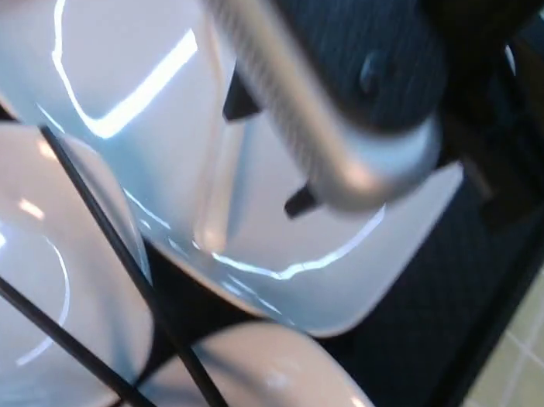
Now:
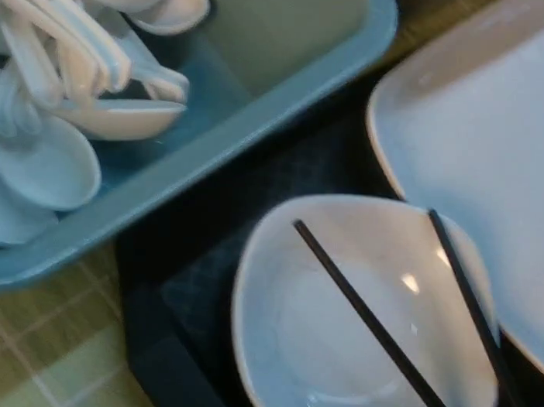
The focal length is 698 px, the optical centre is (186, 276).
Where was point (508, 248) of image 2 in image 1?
[160, 152]
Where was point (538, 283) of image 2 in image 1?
[199, 184]
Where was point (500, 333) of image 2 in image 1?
[148, 248]
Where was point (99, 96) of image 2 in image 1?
out of view
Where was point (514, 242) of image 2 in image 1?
[167, 144]
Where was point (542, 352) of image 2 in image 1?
[202, 258]
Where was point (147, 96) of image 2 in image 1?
out of view
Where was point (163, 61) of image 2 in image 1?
out of view
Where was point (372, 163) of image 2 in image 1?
out of view
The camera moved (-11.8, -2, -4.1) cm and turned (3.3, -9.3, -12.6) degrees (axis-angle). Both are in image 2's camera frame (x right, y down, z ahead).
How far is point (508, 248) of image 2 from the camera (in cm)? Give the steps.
In image 1: (160, 152)
Lens distortion: small
Corrected for the turn = (160, 152) rotated by (-3.3, 9.3, 12.6) degrees = (296, 202)
Disparity in x = 296 - 508 = -212 px
Pixels from centre = 296 - 186 = 110 px
Depth = (focal length * move right - pixels from centre * move ahead) / disparity = (698 * (-11.8) - 110 * (-4.1)) / (-212) = (-8236.4 - (-451)) / (-212) = -7785.4 / (-212) = 36.7 cm
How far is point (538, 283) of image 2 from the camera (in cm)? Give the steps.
In image 1: (199, 184)
Lens distortion: small
Corrected for the turn = (199, 184) rotated by (-3.3, 9.3, 12.6) degrees = (328, 241)
Disparity in x = 328 - 538 = -210 px
Pixels from centre = 328 - 186 = 142 px
Depth = (focal length * move right - pixels from centre * move ahead) / disparity = (698 * (-11.8) - 142 * (-4.1)) / (-210) = (-8236.4 - (-582.2)) / (-210) = -7654.2 / (-210) = 36.4 cm
